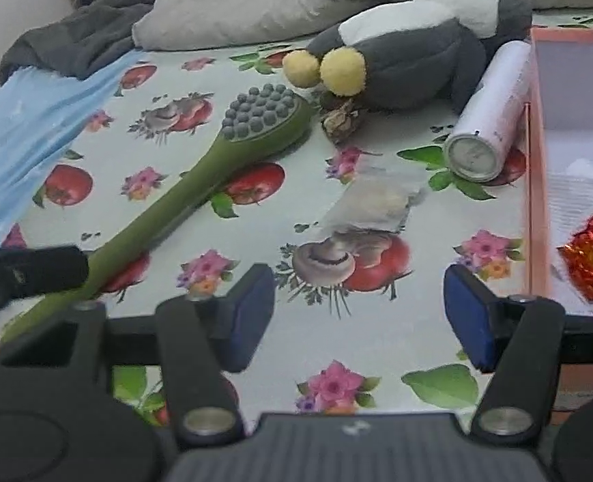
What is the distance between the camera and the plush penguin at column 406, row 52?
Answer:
approximately 18.7 inches
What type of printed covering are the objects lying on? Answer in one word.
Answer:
Tablecloth
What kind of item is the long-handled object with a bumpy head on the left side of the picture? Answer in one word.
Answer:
Massager
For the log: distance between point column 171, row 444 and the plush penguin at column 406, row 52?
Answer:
approximately 19.0 inches
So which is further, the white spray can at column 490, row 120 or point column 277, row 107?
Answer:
point column 277, row 107
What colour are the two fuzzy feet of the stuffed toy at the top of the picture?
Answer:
The fuzzy feet are yellow.
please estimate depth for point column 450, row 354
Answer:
approximately 13.7 inches
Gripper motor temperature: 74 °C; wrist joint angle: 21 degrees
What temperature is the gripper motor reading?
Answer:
The gripper motor is reading 74 °C.
